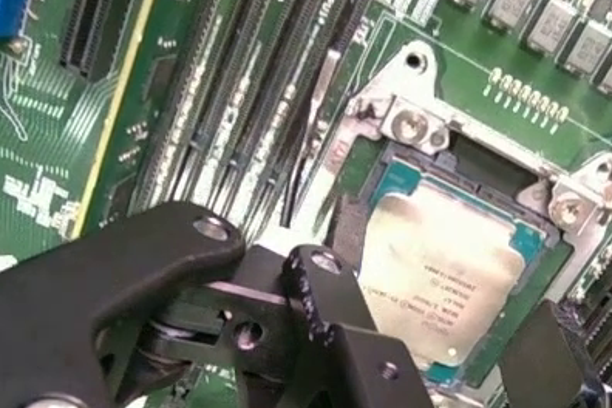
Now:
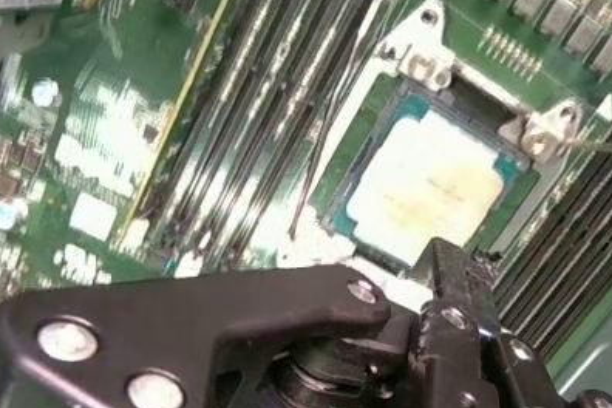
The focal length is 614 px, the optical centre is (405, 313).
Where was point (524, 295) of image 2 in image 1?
hidden
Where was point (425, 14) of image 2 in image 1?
[411, 58]
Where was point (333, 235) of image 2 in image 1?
hidden
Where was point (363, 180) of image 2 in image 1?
hidden
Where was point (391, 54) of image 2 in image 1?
[370, 112]
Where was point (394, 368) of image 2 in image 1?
moved
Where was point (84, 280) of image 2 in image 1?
hidden
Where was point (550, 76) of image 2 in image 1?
[581, 124]
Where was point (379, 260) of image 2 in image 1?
hidden
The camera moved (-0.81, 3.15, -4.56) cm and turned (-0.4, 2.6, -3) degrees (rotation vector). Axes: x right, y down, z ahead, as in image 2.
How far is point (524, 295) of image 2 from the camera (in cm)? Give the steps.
In image 1: hidden, so can't triangulate
Estimated depth: about 23.3 cm
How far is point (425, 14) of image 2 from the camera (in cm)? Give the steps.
In image 1: (411, 58)
Lens distortion: small
Without the rotation = (411, 58) rotated by (0.4, -2.6, 3) degrees = (397, 53)
Parallax in y = 53 - 14 = 39 px
Pixels from centre = 53 - 313 = -260 px
Depth = (focal length * move down - pixels from centre * move ahead) / parallax = (614 * 3.15 - (-260) * (-4.56)) / 39 = (1934.1 - 1185.6) / 39 = 748.5 / 39 = 19.2 cm
